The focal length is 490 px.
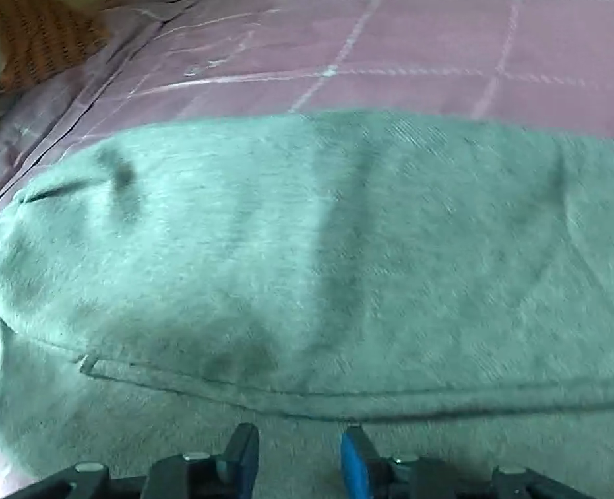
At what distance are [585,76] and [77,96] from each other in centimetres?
66.4

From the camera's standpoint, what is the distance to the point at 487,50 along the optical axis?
365 mm

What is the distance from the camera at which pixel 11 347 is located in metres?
0.232

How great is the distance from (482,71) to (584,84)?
0.267 ft

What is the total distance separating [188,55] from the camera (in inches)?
23.26

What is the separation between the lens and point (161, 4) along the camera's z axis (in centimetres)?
75.2

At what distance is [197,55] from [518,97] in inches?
16.15

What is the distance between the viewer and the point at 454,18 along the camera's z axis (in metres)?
0.416

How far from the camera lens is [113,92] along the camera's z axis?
628mm

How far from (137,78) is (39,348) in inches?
19.57

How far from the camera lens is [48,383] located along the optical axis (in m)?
0.206

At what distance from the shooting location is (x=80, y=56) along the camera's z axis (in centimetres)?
70.8

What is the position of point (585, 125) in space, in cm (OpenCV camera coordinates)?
(18.1, -8.7, 27.8)

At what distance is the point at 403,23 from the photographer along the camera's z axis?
439 mm

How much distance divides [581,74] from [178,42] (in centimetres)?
53.2

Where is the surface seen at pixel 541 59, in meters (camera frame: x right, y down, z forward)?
(0.182, -0.155, 0.335)

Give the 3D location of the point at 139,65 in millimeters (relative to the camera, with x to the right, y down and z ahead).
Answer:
(-241, -277, 658)
